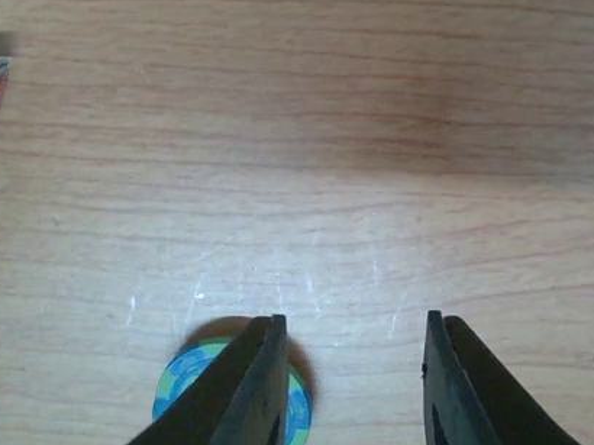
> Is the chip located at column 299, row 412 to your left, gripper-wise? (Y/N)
Y
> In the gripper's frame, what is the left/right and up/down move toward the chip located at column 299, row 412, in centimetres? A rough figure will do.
1 cm to the left, then 5 cm down
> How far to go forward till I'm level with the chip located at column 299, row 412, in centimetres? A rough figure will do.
Approximately 3 cm
